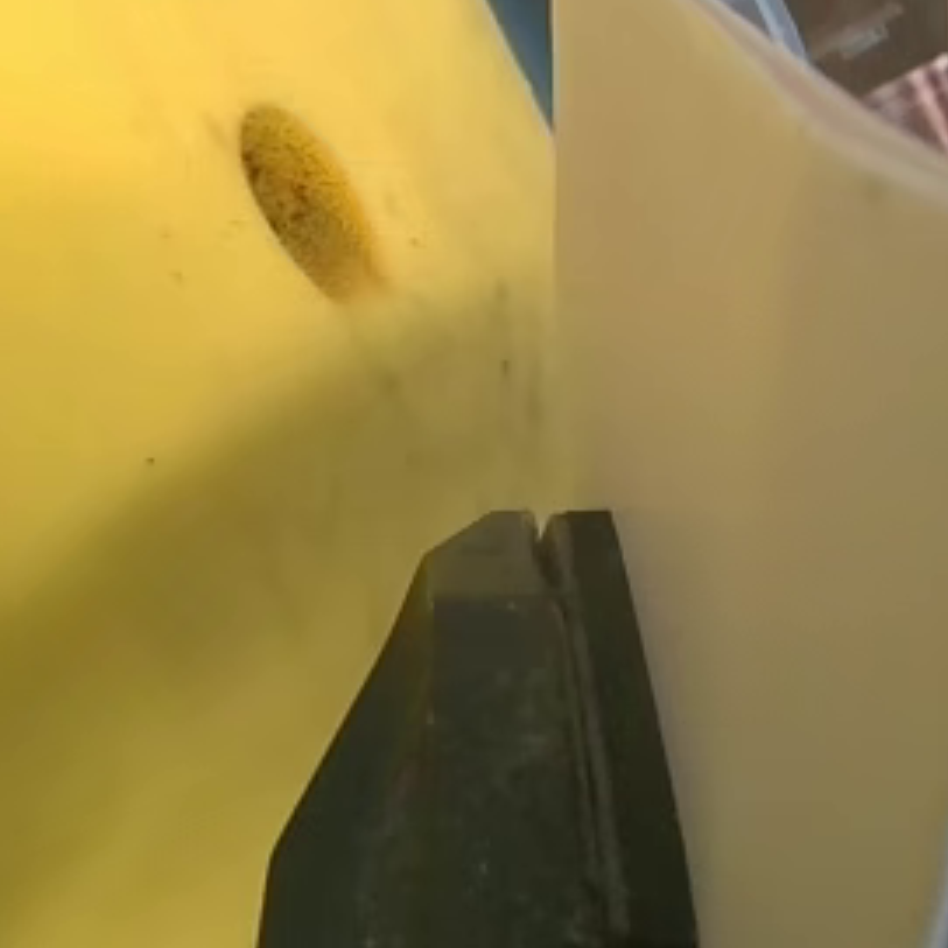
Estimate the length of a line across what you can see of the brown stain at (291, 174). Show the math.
Real span ≈ 4.0 cm
Edges: (251, 109), (367, 296)
Span in the image = √((367 - 251)² + (296 - 109)²) = 220 px
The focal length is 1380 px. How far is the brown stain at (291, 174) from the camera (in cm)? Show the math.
Distance from the camera = focal length × real span / span in the image = 1380 × 4.0 / 220 = 25.1 cm
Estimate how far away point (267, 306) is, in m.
0.230
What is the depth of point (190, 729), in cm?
18.0
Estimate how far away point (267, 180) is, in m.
0.244
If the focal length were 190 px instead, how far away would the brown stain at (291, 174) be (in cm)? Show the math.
Distance from the camera = focal length × real span / span in the image = 190 × 4.0 / 220 = 3.5 cm
